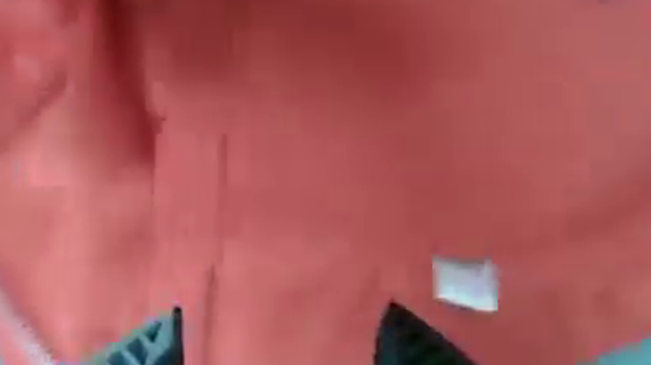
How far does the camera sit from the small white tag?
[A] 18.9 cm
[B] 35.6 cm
[A] 18.9 cm

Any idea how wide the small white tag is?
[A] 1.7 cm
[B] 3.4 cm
[A] 1.7 cm

